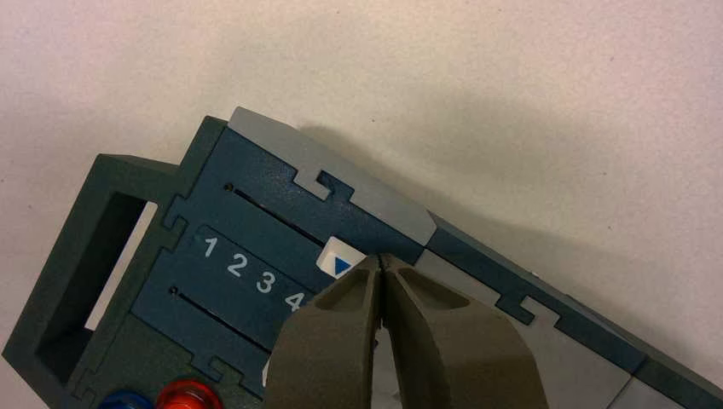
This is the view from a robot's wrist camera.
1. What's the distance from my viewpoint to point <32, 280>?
~26.8 centimetres
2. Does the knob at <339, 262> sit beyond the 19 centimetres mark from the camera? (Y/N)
N
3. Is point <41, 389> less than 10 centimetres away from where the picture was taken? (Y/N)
N
